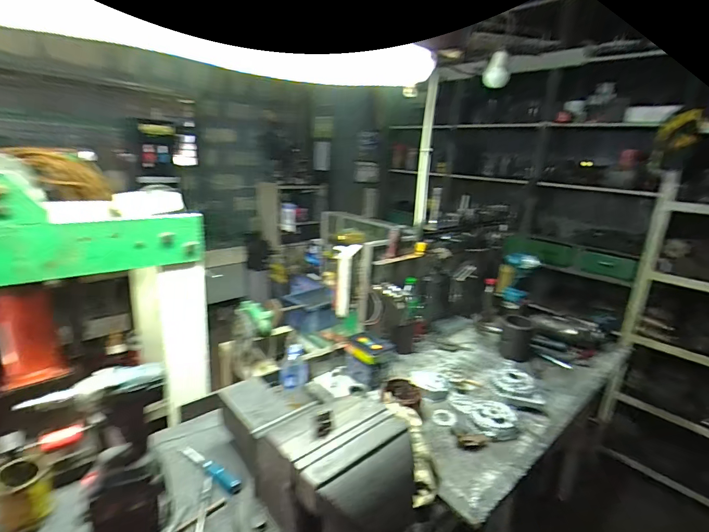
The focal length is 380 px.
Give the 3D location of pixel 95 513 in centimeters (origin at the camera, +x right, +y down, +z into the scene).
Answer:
(-45.4, 43.2, 65.9)

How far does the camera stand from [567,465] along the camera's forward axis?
6.652 feet

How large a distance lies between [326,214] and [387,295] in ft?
3.589

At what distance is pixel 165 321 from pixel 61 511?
44.7cm

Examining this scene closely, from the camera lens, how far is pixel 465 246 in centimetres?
153.3

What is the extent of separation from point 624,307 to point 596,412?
65.0 centimetres

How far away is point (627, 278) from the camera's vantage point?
2.082m

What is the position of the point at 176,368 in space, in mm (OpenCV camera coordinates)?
(-497, 285, 1050)

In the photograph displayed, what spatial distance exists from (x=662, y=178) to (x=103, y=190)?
2.410 metres

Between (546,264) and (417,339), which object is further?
(546,264)

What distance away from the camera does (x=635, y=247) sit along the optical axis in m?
1.915

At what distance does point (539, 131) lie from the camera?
7.892ft

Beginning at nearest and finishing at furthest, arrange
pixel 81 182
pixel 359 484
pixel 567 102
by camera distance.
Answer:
pixel 359 484, pixel 81 182, pixel 567 102

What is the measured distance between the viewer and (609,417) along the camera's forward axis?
7.167 feet

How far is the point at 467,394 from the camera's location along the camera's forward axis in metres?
1.141

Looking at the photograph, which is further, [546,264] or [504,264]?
[546,264]

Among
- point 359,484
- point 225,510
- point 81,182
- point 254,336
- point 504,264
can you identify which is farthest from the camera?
point 504,264

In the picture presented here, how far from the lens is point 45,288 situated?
95.1 cm

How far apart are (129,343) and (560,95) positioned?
105.10 inches

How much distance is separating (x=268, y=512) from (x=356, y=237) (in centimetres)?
147.7

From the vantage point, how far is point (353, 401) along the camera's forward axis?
69.6cm

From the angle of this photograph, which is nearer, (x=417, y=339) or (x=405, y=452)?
(x=405, y=452)

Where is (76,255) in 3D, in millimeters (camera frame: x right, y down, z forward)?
(-626, -24, 848)
